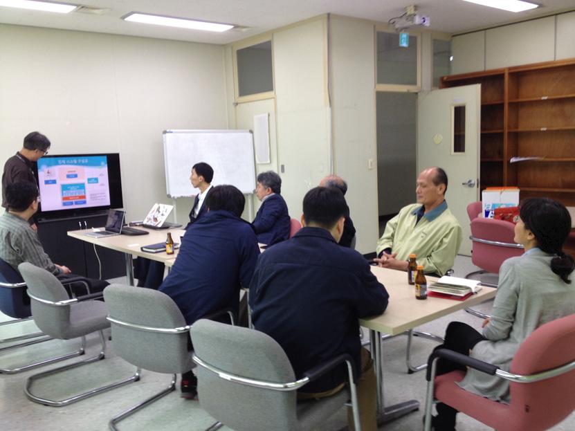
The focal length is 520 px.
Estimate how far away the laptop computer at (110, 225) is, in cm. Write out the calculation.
Edges: (95, 237), (124, 210)
Real size ~ 35.3 cm
Size in pixels = sqrt((124 - 95)**2 + (237 - 210)**2) = 40 px
Depth = focal length * real size / size in pixels = 520 * 35.3 / 40 = 458.9 cm
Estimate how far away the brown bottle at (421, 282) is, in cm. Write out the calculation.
Edges: (421, 265), (420, 299)
Real size ~ 15.7 cm
Size in pixels = sqrt((421 - 420)**2 + (299 - 265)**2) = 34 px
Depth = focal length * real size / size in pixels = 520 * 15.7 / 34 = 240.1 cm
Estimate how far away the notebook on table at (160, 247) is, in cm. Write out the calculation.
Edges: (142, 251), (179, 243)
Real size ~ 27.6 cm
Size in pixels = sqrt((179 - 142)**2 + (251 - 243)**2) = 38 px
Depth = focal length * real size / size in pixels = 520 * 27.6 / 38 = 377.7 cm
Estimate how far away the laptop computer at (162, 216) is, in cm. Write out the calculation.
Edges: (142, 224), (178, 224)
Real size ~ 33.6 cm
Size in pixels = 178 - 142 = 36 px
Depth = focal length * real size / size in pixels = 520 * 33.6 / 36 = 485.3 cm
